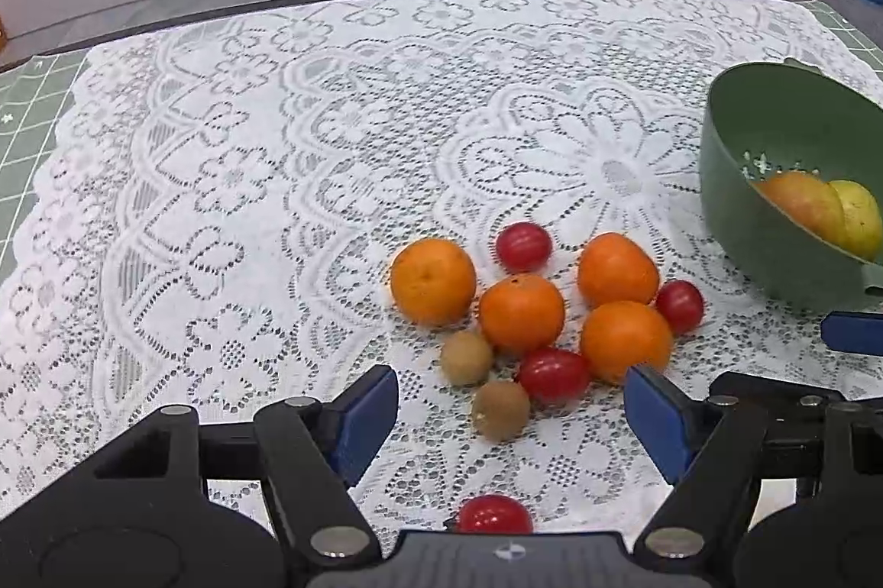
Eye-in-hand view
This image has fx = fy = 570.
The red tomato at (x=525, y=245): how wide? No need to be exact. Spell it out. thirty-two millimetres
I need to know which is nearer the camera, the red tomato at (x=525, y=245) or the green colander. the red tomato
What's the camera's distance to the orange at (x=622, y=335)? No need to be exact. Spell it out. two hundred sixty-nine millimetres
